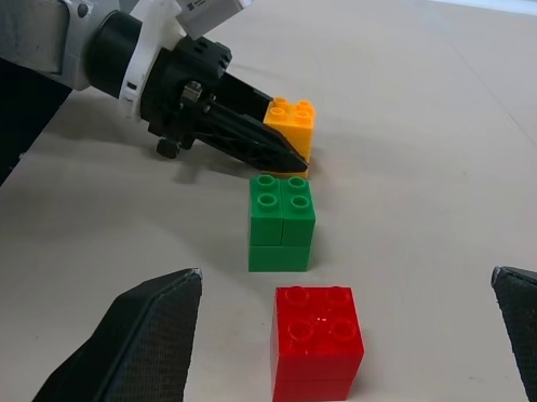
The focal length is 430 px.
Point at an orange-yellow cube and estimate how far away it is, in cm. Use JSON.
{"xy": [291, 122], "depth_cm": 27.2}
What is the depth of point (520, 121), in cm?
39.6
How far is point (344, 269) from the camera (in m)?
0.231
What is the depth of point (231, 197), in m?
0.259
